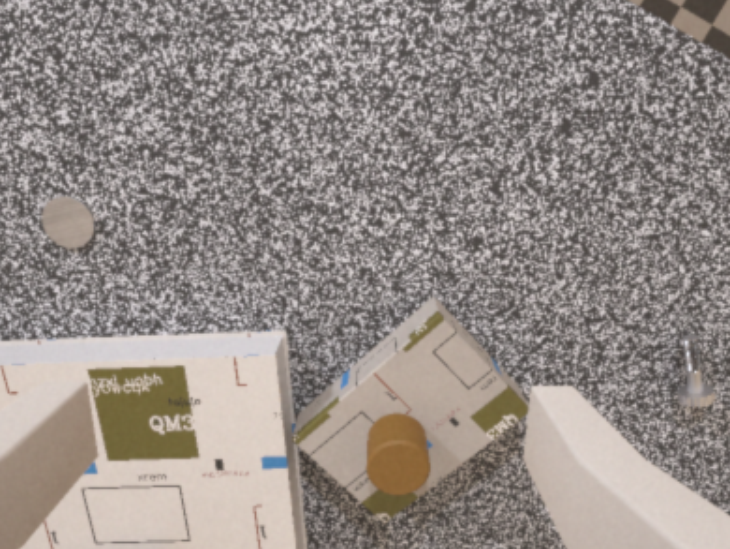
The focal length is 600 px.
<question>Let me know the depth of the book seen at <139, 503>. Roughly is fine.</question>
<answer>0.25 metres</answer>
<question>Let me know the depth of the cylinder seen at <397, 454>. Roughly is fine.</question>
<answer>0.22 metres</answer>
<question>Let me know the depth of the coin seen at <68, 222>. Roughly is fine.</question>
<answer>0.25 metres</answer>
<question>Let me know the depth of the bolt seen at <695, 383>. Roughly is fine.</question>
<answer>0.25 metres</answer>
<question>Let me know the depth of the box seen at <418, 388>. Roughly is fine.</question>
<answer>0.24 metres</answer>
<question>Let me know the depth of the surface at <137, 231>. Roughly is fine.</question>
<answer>0.25 metres</answer>
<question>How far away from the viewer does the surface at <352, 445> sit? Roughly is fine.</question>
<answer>0.25 metres</answer>
